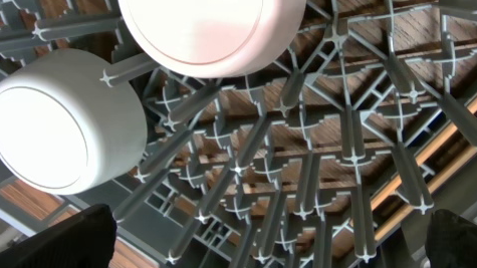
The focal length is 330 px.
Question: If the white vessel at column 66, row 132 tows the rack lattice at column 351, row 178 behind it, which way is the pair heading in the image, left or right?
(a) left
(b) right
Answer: (a)

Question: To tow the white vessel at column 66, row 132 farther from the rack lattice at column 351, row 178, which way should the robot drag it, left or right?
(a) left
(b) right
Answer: (a)

